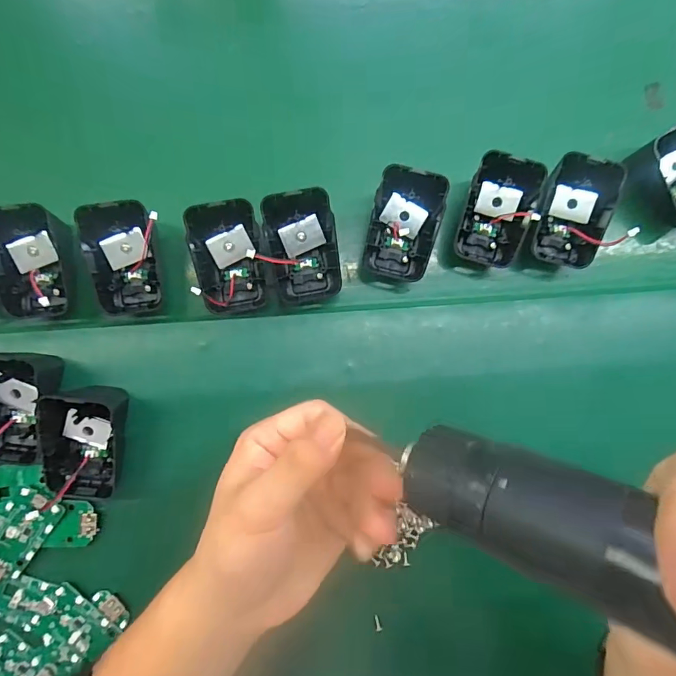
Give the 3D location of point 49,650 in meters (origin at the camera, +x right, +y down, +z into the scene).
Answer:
(-0.185, 0.201, 0.284)

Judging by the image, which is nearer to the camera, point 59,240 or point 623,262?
point 59,240

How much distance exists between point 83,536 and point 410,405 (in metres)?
0.231

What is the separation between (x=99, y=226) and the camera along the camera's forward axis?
0.283m

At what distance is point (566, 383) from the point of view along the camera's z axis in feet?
1.006

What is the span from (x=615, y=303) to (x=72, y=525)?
0.396 m

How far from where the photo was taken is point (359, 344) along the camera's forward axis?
0.305 metres

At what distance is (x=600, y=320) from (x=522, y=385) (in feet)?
0.232

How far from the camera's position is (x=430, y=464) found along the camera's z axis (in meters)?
0.148

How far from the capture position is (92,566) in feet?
0.964

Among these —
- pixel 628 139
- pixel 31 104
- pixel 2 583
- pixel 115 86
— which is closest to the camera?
pixel 2 583

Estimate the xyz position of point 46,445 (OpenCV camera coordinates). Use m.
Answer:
(-0.176, 0.065, 0.267)

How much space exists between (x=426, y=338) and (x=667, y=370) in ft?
0.561

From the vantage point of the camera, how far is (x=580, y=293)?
0.313 m

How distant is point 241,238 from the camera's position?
0.293 meters

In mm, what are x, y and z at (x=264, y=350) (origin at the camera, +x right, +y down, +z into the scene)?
(-51, 9, 306)

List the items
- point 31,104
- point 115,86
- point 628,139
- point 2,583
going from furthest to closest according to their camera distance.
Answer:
1. point 115,86
2. point 31,104
3. point 628,139
4. point 2,583

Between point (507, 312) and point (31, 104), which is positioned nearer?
point (507, 312)

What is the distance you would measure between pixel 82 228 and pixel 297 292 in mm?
140

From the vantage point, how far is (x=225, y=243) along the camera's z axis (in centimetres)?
29.2

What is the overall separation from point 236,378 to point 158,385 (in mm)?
52

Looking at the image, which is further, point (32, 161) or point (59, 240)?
point (32, 161)

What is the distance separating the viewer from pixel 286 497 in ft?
0.623
